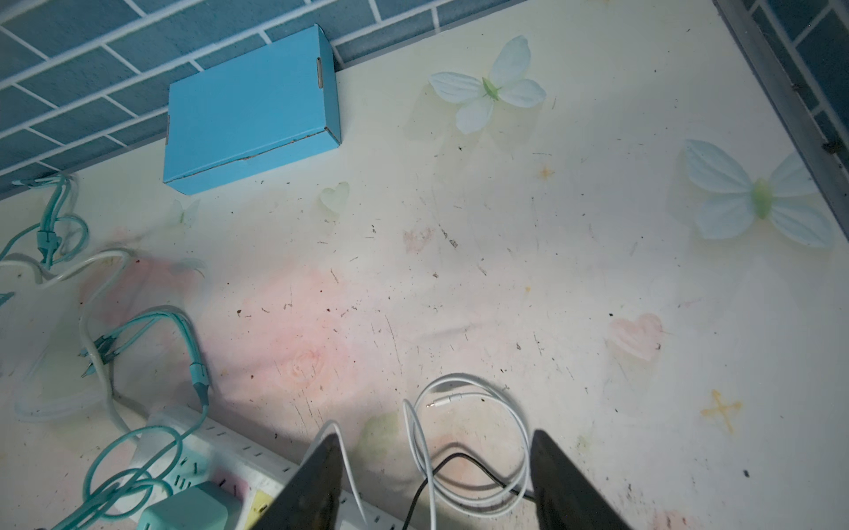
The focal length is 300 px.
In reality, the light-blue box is 13.5cm wide.
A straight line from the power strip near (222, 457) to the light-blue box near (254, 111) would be 31.7cm long.
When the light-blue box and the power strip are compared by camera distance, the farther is the light-blue box.
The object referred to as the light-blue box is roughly 20.5cm long.
